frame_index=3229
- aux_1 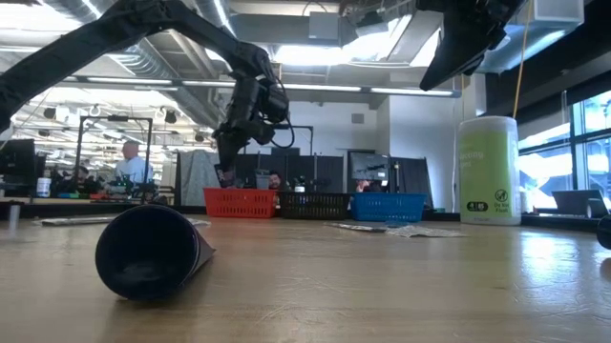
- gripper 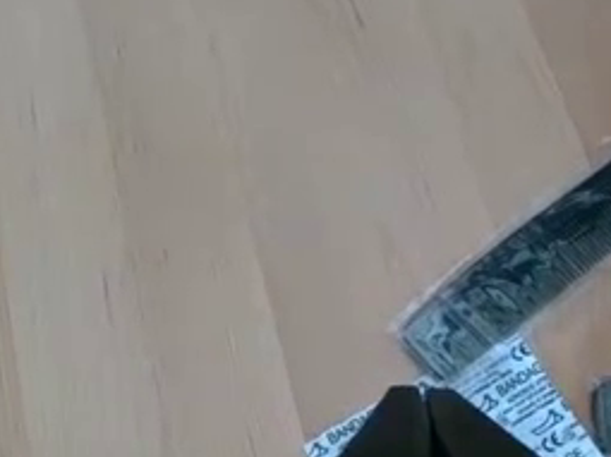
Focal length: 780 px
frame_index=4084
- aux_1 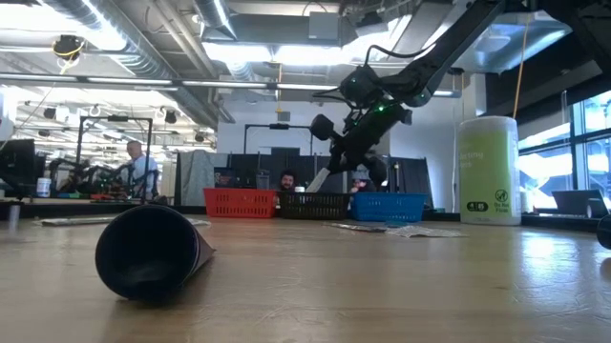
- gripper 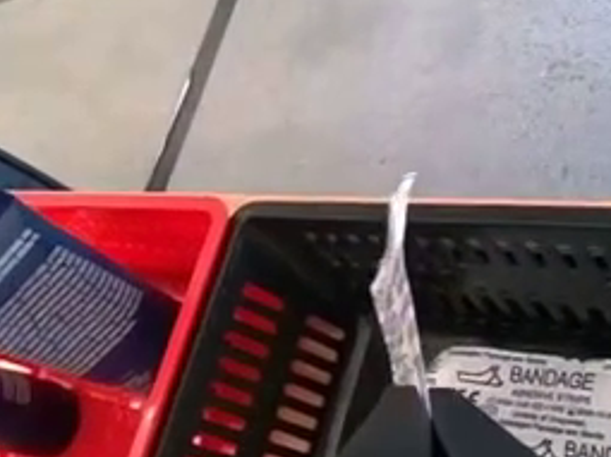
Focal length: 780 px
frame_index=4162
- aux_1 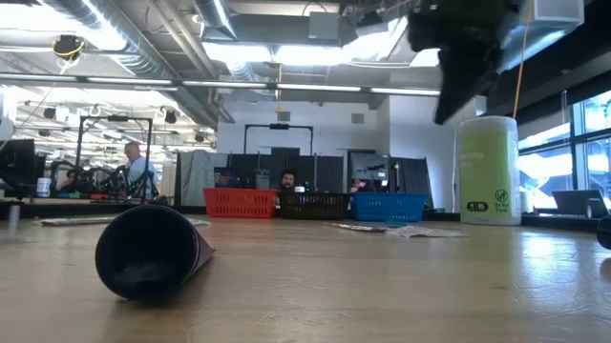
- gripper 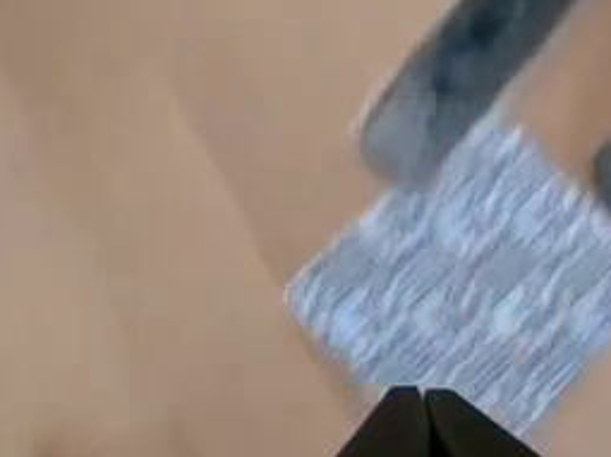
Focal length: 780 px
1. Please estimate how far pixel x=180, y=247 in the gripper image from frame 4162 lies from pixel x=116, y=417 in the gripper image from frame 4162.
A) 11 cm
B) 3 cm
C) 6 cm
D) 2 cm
C
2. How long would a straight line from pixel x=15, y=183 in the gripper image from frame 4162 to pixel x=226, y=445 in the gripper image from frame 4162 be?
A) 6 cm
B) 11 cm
B
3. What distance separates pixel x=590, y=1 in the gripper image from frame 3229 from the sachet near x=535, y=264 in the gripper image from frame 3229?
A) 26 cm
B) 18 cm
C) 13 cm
C
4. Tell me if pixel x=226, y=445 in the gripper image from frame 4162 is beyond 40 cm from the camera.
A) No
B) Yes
A
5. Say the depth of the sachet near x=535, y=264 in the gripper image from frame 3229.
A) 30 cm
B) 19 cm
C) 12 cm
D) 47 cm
A
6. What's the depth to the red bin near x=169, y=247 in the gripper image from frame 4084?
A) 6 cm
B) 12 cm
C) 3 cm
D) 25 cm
D
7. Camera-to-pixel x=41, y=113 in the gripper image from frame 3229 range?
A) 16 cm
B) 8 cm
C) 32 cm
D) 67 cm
C
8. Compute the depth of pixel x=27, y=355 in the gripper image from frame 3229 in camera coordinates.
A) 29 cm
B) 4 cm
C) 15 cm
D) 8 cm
A
